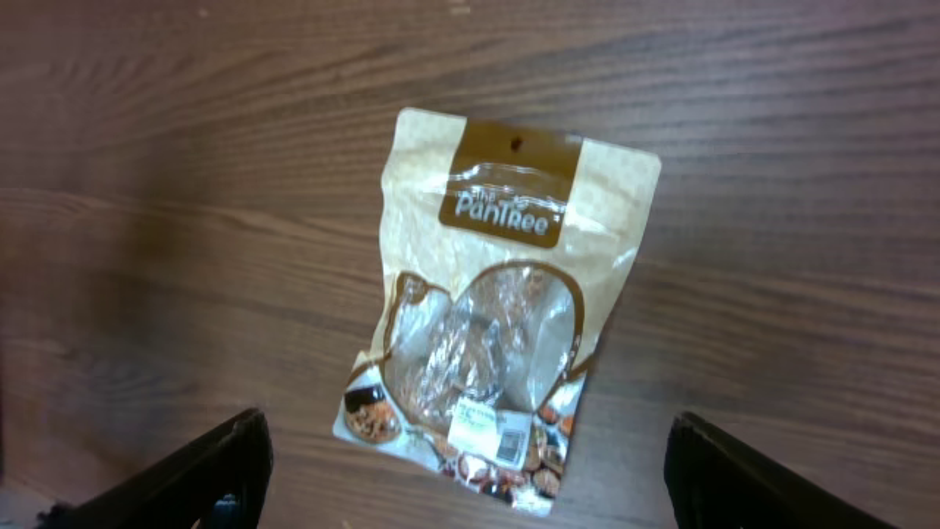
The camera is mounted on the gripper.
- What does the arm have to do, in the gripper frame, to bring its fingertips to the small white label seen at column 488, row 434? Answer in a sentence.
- The fingertips will meet the small white label seen at column 488, row 434 after a gripper-frame move of 0.013 metres right, 0.146 metres down and 0.150 metres forward.
